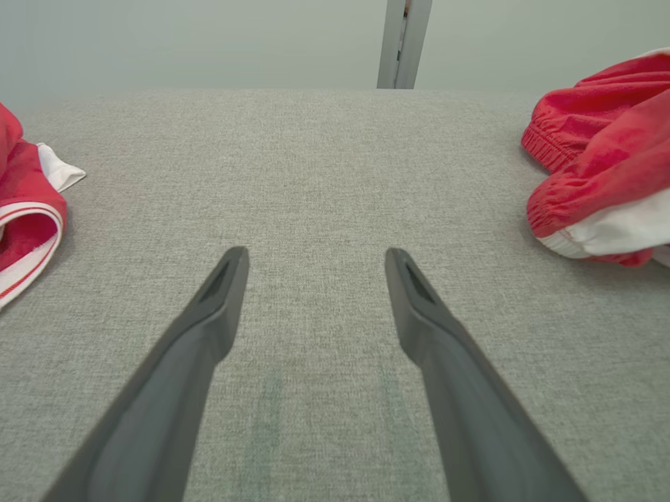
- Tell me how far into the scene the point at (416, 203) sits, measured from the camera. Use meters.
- Somewhere near 0.220 meters.
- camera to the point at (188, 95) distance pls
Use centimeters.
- It's 34.1 centimeters away.
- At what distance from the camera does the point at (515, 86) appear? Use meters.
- It's about 0.685 meters away.
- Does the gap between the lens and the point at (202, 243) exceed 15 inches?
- nope
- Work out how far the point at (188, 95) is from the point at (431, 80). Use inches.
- 19.6 inches
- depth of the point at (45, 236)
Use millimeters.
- Depth: 174 millimeters.
